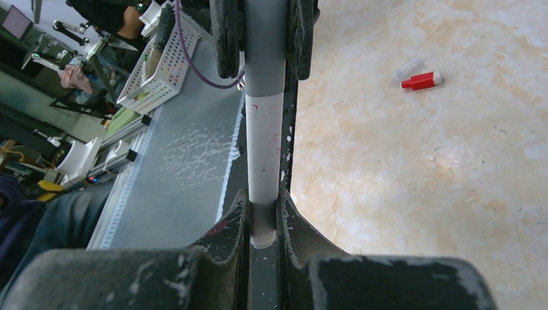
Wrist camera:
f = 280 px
> Which of these two is further from the camera: the point at (221,182), the point at (103,227)?
the point at (103,227)
> please estimate depth for the point at (41,245)
approximately 82.9 centimetres
> The point at (73,59) from the point at (350,54), distance?
approximately 363.6 centimetres
> Need depth of the point at (350,54) from the camera.
approximately 42.0 centimetres
> At what distance from the camera does the point at (73,99) appear?
approximately 351.0 centimetres
> depth of the point at (244,175)
approximately 43.2 centimetres
> Camera-to-point at (73,59) range?
approximately 305.1 centimetres
> distance the point at (221,182) and the point at (73,99)
approximately 399.4 centimetres
